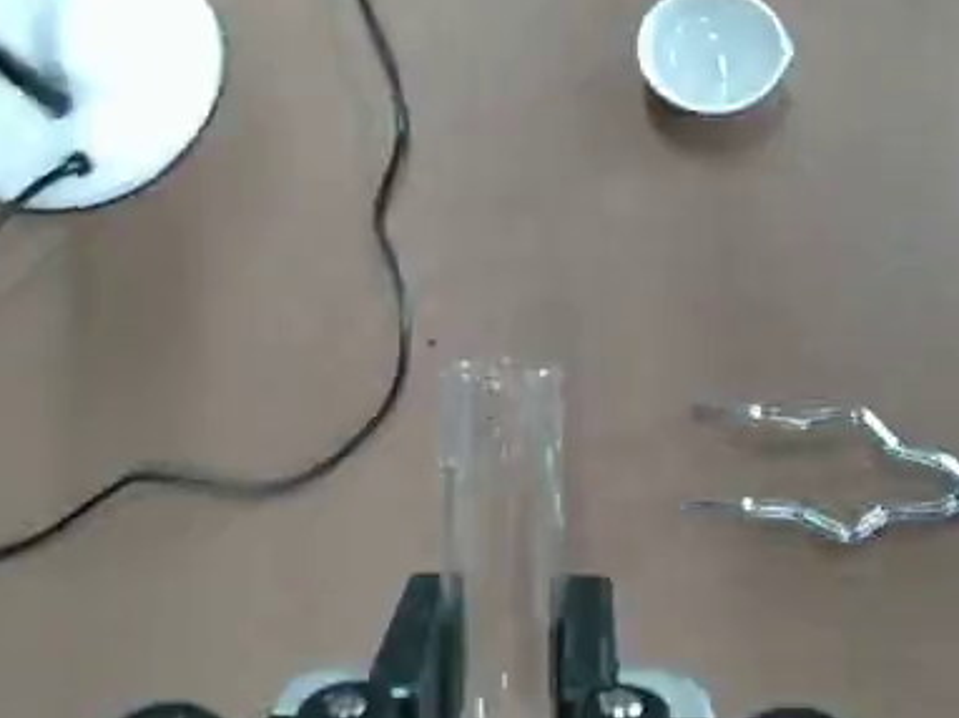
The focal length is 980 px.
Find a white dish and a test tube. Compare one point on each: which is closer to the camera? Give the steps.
White dish: pixel (714, 46), depth ≈ 44.0 cm
Test tube: pixel (500, 407), depth ≈ 13.5 cm
Comparison: 13.5 < 44.0
Closer to the camera: test tube
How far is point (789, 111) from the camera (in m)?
0.45
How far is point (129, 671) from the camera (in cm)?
38.4
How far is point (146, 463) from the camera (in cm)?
40.8
